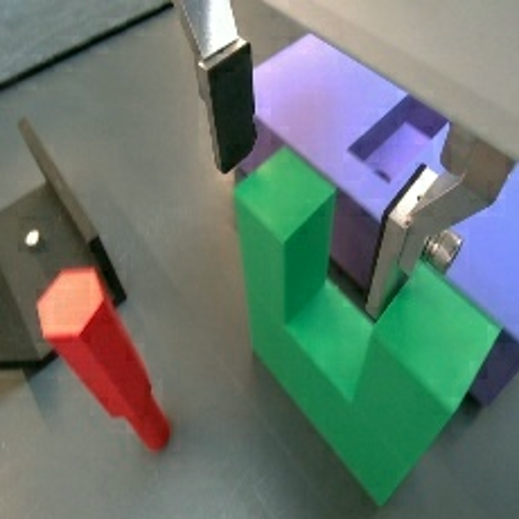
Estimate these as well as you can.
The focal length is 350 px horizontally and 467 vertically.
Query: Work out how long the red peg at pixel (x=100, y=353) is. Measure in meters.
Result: 0.071 meters.
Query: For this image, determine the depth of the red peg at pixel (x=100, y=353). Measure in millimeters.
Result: 125 millimeters.
